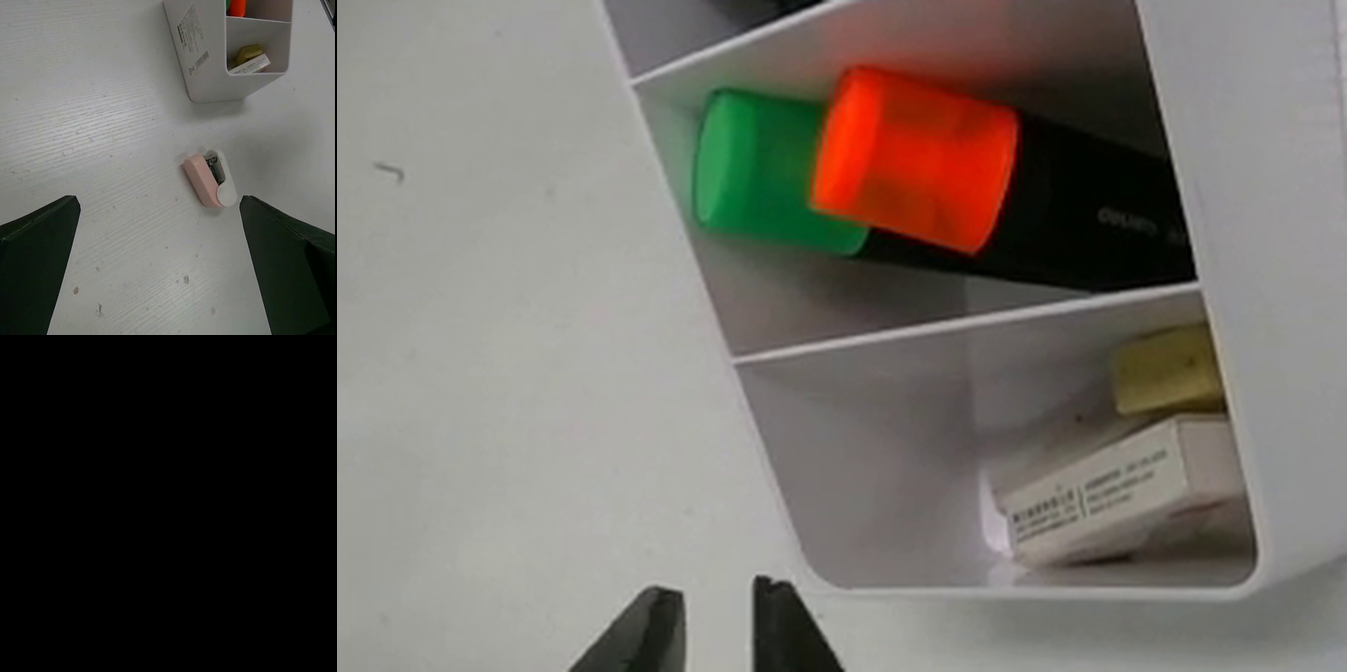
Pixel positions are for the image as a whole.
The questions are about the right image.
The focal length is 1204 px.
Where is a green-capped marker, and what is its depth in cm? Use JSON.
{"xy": [765, 174], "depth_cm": 21.7}
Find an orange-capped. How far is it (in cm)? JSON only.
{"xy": [911, 158], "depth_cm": 21.2}
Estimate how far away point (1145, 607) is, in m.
0.273
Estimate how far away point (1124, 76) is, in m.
0.219
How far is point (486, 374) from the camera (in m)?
0.428
